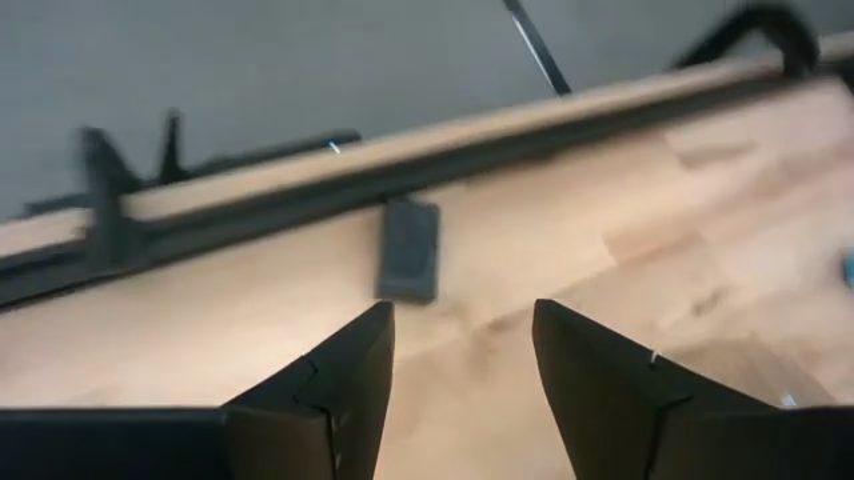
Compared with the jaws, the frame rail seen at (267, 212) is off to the left.
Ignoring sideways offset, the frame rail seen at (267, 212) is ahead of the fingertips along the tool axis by 6 inches.
